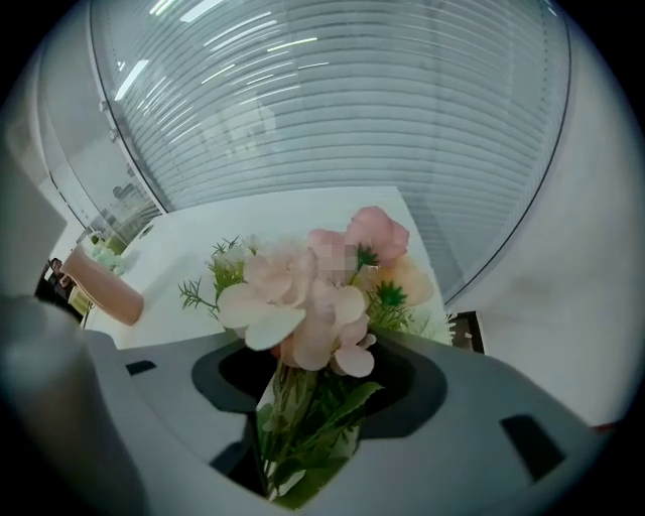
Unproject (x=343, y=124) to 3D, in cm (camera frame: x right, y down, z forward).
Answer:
(3.4, -20.9, 20.2)

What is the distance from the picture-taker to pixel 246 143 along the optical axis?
239 mm

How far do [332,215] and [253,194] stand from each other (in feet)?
0.72

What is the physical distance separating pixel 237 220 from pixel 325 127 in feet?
0.72

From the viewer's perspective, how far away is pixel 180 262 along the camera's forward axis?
0.682 ft

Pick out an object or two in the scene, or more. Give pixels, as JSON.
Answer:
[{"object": "vase", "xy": [106, 292]}]

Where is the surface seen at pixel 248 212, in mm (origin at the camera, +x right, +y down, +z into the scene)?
(-137, -77, 262)

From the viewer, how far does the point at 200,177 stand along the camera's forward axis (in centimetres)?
30.2

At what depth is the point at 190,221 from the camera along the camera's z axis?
0.29 m

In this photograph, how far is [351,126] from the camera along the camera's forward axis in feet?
0.67

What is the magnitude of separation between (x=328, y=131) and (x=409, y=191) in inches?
7.57

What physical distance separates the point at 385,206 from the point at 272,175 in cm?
23.0

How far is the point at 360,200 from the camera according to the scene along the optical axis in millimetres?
238

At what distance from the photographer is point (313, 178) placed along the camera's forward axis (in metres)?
0.28

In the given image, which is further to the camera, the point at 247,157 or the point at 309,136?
the point at 247,157

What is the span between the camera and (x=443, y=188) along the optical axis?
0.809 ft

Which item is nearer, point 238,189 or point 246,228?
point 246,228
